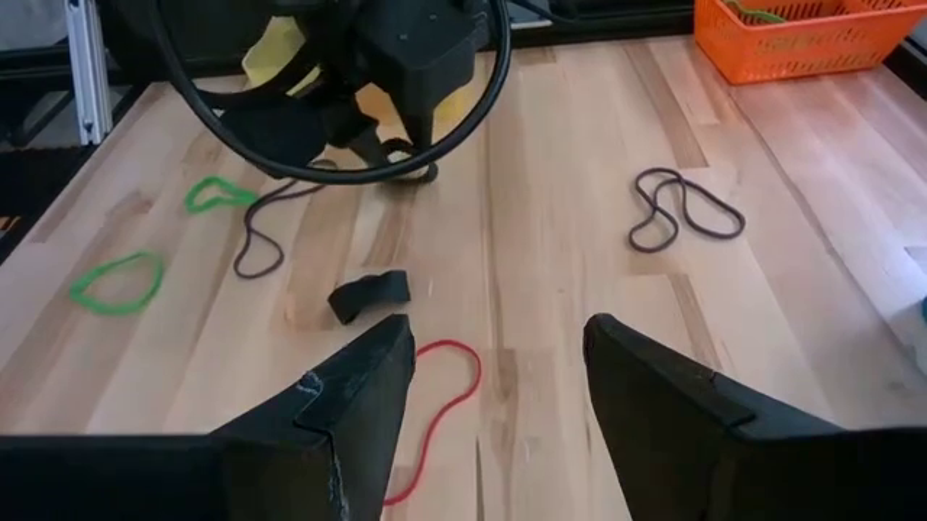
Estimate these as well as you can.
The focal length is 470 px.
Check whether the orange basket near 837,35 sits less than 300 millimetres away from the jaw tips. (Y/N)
N
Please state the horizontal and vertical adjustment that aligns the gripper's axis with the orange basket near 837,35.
288 millimetres to the right / 89 millimetres up
